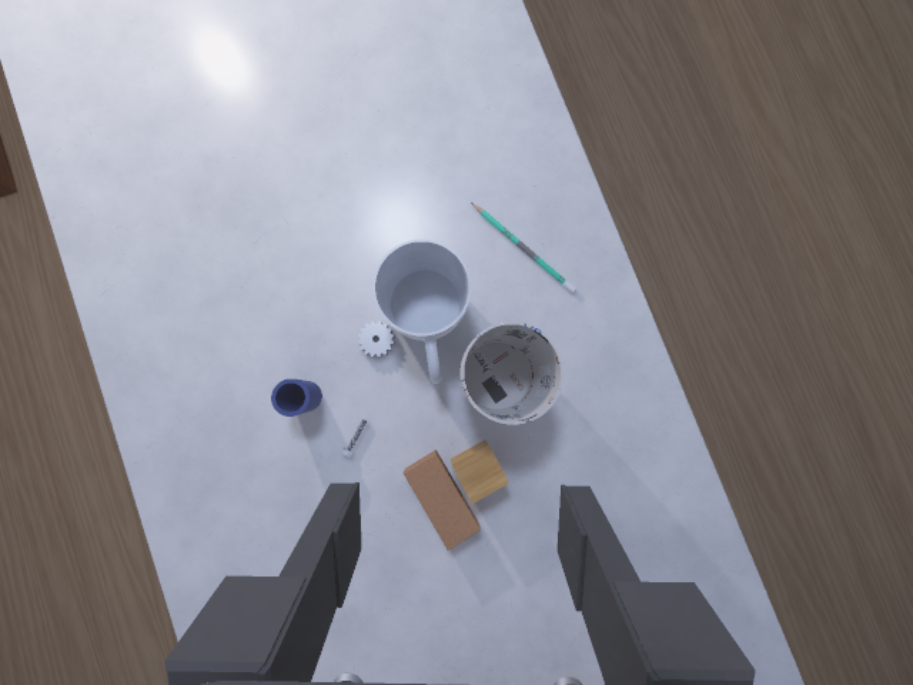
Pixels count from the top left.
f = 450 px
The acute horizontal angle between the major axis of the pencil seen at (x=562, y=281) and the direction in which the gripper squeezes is 41°.
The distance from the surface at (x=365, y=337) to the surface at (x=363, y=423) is 0.086 m.
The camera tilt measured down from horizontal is 84°.
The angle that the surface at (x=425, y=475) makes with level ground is 0°.
